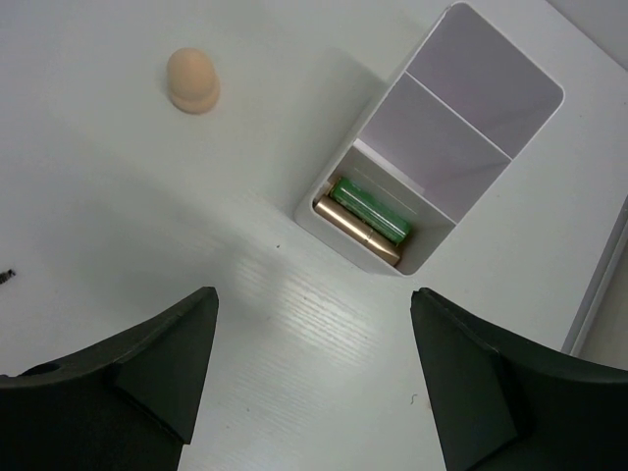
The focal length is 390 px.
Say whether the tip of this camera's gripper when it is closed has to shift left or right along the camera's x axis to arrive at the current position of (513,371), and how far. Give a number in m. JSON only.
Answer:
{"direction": "right", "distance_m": 0.040}

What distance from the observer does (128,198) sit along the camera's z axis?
0.300 meters

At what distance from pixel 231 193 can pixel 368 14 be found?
0.703ft

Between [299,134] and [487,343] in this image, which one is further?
[299,134]

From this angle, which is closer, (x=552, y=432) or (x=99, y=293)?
(x=552, y=432)

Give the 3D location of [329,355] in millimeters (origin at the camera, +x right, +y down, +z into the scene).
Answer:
(7, 99, 332)

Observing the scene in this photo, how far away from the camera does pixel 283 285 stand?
1.068ft

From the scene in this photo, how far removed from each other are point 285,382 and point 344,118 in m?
0.235

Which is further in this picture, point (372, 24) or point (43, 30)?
point (372, 24)

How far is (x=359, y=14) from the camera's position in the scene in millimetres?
357

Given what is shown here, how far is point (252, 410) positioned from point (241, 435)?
21mm

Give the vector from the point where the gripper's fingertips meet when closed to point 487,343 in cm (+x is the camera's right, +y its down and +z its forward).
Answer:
(4.1, 0.2, -6.0)

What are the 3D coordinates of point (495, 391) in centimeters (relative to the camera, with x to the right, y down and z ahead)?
(3.7, 3.2, 8.1)

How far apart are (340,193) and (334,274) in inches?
2.96

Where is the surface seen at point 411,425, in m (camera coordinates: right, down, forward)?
(0.082, 0.167, 0.346)

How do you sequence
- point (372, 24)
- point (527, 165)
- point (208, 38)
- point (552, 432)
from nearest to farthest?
point (552, 432) → point (208, 38) → point (372, 24) → point (527, 165)

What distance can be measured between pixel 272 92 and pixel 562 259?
0.335 m

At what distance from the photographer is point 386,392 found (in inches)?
13.48

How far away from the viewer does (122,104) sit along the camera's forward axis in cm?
30.2

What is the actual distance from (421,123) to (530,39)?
235 mm

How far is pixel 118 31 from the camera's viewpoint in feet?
0.998

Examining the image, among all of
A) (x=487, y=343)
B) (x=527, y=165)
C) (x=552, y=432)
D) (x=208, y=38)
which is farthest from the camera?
(x=527, y=165)

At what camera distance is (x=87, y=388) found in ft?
0.215

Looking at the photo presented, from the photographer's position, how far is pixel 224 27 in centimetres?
32.5

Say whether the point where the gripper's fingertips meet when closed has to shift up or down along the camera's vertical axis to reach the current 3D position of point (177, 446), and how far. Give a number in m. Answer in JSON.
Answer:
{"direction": "down", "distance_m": 0.036}

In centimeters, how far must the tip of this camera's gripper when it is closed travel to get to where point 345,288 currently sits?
19.3

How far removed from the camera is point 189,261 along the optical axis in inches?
12.14
